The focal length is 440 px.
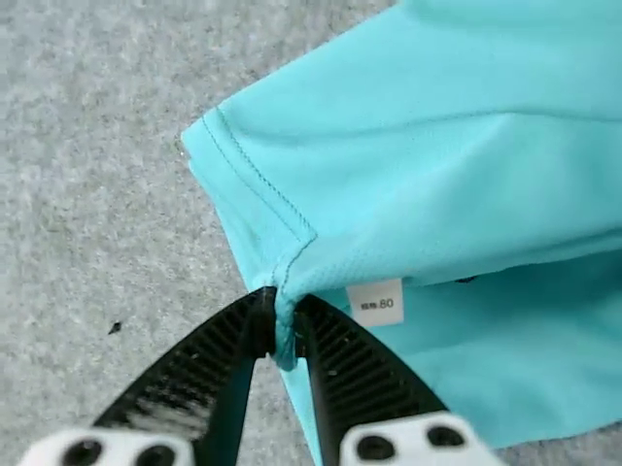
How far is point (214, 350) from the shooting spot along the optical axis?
0.323 feet

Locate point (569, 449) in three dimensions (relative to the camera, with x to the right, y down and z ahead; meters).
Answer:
(0.084, 0.069, 0.138)

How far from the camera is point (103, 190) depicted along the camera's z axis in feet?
0.665

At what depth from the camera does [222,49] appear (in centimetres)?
18.7

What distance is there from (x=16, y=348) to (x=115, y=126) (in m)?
0.117

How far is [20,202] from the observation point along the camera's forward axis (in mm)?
218

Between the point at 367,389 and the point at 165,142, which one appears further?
the point at 165,142

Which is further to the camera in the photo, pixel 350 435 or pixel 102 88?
pixel 102 88

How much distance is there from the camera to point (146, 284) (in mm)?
193

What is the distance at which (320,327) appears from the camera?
109mm

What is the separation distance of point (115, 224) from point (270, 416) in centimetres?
10.7

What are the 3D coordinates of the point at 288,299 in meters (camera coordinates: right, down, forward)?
(-0.003, 0.020, 0.121)

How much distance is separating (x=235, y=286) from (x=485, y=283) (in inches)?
3.65

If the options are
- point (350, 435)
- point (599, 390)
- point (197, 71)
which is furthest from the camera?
point (197, 71)

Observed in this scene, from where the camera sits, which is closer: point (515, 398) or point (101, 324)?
point (515, 398)

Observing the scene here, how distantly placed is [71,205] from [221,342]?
5.63 inches

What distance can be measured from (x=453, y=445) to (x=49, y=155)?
214mm

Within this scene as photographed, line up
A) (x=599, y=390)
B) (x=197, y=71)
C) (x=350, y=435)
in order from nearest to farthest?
(x=350, y=435) → (x=599, y=390) → (x=197, y=71)

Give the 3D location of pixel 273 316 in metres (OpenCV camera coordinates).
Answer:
(-0.007, 0.024, 0.119)

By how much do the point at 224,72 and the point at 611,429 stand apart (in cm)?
18.7

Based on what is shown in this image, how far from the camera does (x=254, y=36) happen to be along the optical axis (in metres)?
0.182

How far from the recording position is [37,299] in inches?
8.32

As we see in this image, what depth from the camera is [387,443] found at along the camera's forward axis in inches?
2.89
